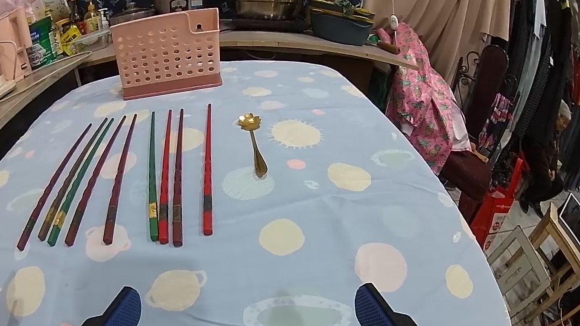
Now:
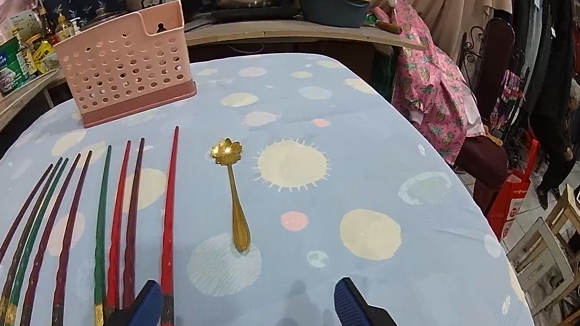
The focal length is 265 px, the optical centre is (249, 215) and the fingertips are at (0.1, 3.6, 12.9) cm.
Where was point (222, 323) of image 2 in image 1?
[246, 214]
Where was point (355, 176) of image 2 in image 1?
[340, 145]
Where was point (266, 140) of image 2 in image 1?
[277, 118]
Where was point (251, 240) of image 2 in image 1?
[267, 171]
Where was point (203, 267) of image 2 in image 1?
[233, 184]
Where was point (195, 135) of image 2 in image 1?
[223, 111]
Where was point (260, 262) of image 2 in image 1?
[272, 183]
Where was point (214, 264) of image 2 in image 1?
[241, 183]
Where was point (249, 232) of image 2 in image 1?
[266, 167]
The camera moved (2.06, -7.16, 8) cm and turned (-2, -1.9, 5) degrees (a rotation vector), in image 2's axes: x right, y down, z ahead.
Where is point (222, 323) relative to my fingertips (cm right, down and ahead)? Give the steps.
In image 1: (246, 214)
Lens distortion: small
Without the rotation = (246, 214) rotated by (2, 1.9, -5) degrees = (254, 205)
Disparity in y = 205 - 323 = -118 px
Pixels from centre = 205 - 215 = -10 px
Depth = (focal length × move down - pixels from centre × move ahead) / disparity = (265 × (-7.16) - (-10) × 8) / (-118) = (-1897.4 - (-80)) / (-118) = -1817.4 / (-118) = 15.4 cm
Right of the camera ≈ -1.6 cm
Down from the camera ≈ 6.7 cm
From the fingertips = (right, down, depth) - fingertips = (-1.6, 6.7, 15.4) - (0.1, 3.6, 12.9) = (-1.7, 3.1, 2.5) cm
Between the fingers? no
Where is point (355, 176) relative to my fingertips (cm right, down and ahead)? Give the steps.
In image 1: (340, 145)
Lens distortion: too large to triangulate
Depth ≈ 21.3 cm
Right of the camera ≈ 9.1 cm
Down from the camera ≈ -3.3 cm
From the fingertips = (right, down, depth) - fingertips = (9.1, -3.3, 21.3) - (0.1, 3.6, 12.9) = (9.0, -6.9, 8.4) cm
Between the fingers? no
